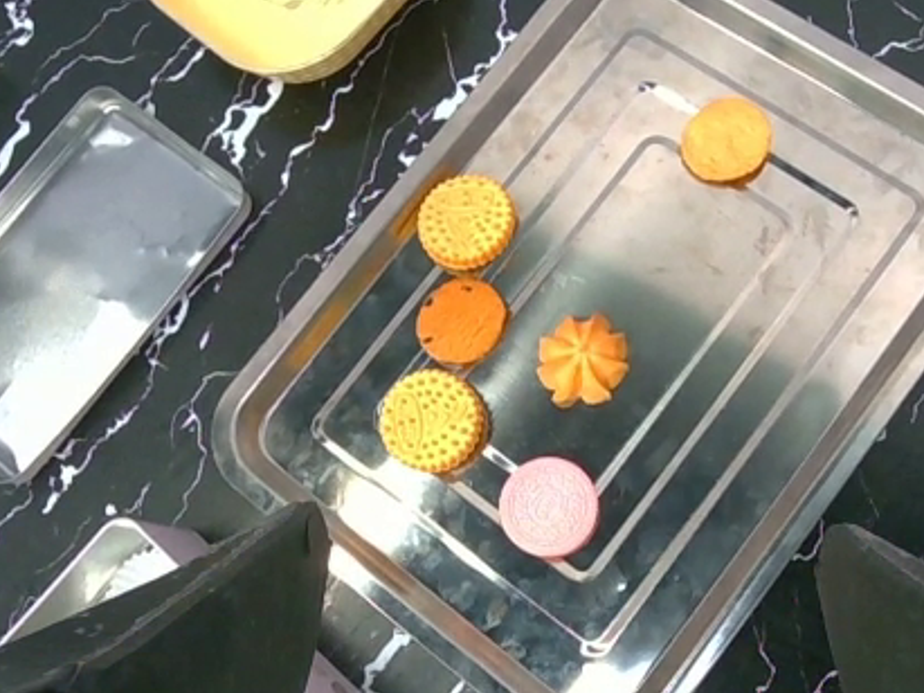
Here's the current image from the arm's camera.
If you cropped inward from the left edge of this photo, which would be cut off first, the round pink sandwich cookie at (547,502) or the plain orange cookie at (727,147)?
the round pink sandwich cookie
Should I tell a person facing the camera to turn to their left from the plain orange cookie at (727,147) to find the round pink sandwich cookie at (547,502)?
no
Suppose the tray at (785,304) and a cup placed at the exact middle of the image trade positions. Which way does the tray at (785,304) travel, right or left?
left
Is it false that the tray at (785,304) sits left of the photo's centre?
yes
